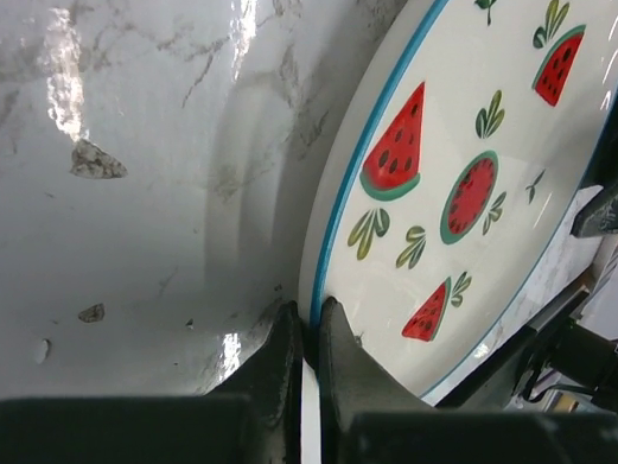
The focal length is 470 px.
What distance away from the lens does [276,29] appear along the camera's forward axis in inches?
4.08

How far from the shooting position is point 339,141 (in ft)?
0.396

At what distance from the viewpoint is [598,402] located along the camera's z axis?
19.49 inches

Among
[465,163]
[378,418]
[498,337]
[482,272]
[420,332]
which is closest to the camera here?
[378,418]

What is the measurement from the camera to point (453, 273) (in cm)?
22.0

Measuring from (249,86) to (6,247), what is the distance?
0.058m

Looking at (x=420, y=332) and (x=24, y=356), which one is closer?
(x=24, y=356)

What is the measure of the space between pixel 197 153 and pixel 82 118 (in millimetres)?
25

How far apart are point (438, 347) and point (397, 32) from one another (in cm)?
17.5

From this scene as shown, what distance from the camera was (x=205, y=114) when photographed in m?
0.100

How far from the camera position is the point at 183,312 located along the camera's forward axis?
119 mm

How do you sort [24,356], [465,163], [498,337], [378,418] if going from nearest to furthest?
[378,418] < [24,356] < [465,163] < [498,337]

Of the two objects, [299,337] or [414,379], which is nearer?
[299,337]

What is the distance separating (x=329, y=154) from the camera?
133 millimetres

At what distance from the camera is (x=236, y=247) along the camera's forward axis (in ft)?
0.402

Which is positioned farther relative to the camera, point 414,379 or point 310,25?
point 414,379

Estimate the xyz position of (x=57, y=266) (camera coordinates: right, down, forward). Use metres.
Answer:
(-0.049, 0.007, 0.090)

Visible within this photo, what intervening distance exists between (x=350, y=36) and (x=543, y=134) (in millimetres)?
142

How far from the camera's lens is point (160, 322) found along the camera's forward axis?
0.115 m

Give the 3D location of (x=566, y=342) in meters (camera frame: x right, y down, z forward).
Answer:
(0.300, 0.128, 0.526)

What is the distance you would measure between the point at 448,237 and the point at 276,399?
0.144 meters

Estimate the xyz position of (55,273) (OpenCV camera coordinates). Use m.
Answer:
(-0.049, 0.008, 0.091)

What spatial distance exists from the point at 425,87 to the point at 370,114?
0.113 feet
